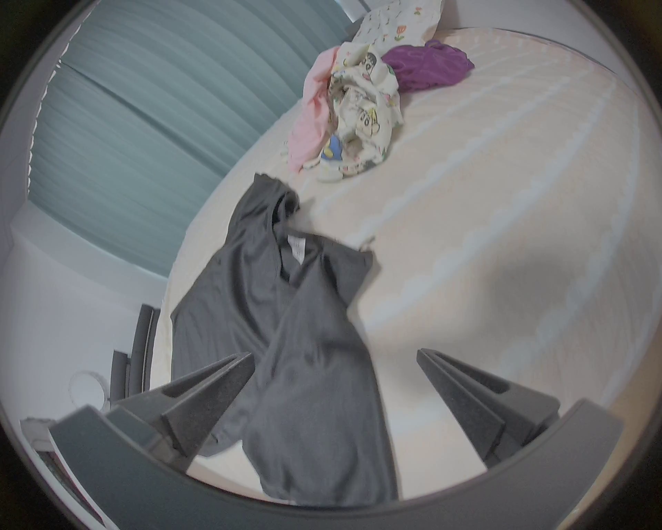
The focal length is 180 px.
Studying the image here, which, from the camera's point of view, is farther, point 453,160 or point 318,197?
point 318,197

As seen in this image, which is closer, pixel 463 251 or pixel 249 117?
pixel 463 251

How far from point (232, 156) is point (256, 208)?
4.561 feet

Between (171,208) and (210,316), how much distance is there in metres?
1.83

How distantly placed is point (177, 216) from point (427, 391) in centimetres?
219.2

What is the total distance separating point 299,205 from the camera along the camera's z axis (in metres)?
0.25

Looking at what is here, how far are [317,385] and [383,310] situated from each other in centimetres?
8.1

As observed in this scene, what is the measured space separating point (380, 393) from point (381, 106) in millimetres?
276

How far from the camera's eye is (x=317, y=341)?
0.14 m

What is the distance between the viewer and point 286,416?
128 mm

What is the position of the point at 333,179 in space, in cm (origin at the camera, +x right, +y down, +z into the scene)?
(0.4, -11.3, 22.4)

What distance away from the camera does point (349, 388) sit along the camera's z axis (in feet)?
0.38

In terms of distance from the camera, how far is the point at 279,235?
225 mm

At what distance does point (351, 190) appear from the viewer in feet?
0.67

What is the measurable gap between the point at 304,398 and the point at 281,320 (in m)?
0.08

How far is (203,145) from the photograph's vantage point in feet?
3.52

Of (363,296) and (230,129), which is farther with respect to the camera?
(230,129)

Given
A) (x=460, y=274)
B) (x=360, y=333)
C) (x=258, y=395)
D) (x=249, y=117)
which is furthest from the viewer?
(x=249, y=117)

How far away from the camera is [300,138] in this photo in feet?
0.90

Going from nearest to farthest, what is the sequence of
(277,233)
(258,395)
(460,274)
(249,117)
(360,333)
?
(460,274), (360,333), (258,395), (277,233), (249,117)

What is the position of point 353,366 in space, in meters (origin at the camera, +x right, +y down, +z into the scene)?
(0.017, 0.074, 0.119)

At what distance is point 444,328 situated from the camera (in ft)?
0.33

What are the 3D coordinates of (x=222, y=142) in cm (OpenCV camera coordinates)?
(-86.0, -97.7, 111.9)
